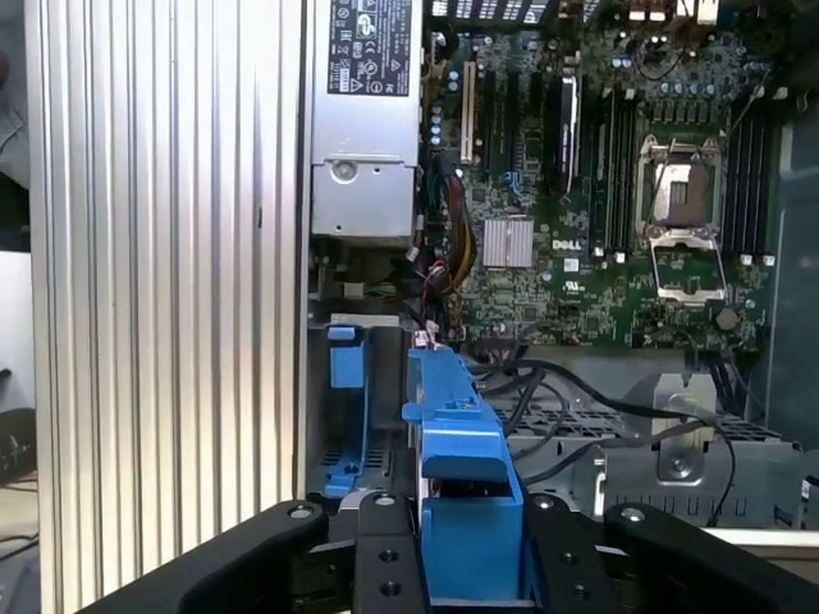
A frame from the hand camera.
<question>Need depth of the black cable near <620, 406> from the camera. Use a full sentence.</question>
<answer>In this image, the depth of the black cable near <620, 406> is roughly 43.2 centimetres.</answer>
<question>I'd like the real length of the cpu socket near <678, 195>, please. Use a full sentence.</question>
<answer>Along its longest axis, the cpu socket near <678, 195> measures 14.8 centimetres.</answer>
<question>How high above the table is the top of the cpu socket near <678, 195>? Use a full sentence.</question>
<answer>The top of the cpu socket near <678, 195> is 2.7 centimetres above the table.</answer>
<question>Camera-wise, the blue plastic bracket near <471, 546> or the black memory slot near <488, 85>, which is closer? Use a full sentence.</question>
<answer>Weighing the blue plastic bracket near <471, 546> against the black memory slot near <488, 85> for camera distance, the nearer is the blue plastic bracket.</answer>
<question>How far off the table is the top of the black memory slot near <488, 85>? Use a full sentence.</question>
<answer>The top of the black memory slot near <488, 85> is 3.3 centimetres above the table.</answer>
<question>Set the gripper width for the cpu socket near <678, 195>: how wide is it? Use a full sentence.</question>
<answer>The span of the cpu socket near <678, 195> from edge to edge is 7.8 centimetres.</answer>
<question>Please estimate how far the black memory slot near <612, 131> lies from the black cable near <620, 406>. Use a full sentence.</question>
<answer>The actual distance between the black memory slot near <612, 131> and the black cable near <620, 406> is close to 24.7 centimetres.</answer>
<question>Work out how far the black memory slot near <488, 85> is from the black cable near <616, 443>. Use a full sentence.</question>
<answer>Between the black memory slot near <488, 85> and the black cable near <616, 443>, the distance is 32.4 centimetres.</answer>
